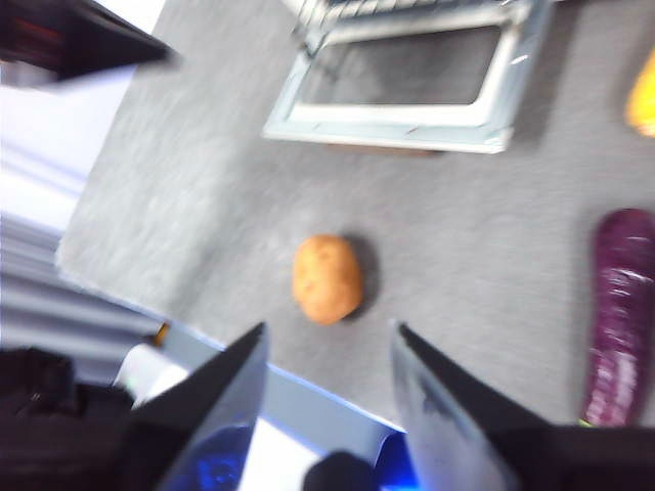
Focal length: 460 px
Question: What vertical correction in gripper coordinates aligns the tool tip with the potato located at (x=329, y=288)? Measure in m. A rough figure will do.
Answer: down 0.11m

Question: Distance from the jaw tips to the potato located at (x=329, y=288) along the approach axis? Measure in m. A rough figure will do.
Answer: approximately 0.25m

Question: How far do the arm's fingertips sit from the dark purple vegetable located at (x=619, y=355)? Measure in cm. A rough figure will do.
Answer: approximately 24cm

